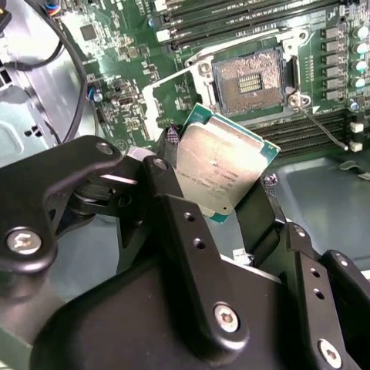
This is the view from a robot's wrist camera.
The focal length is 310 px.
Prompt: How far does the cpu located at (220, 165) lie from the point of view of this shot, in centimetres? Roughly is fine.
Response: 15 centimetres.

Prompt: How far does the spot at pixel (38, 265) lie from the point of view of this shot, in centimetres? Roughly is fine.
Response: 6 centimetres.

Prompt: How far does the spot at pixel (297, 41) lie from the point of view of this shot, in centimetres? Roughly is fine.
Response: 24 centimetres.

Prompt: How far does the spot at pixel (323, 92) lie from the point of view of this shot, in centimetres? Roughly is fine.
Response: 27 centimetres.

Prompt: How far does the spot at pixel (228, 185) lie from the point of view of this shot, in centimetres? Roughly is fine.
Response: 16 centimetres.

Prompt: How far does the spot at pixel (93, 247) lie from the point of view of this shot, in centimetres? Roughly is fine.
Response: 29 centimetres.

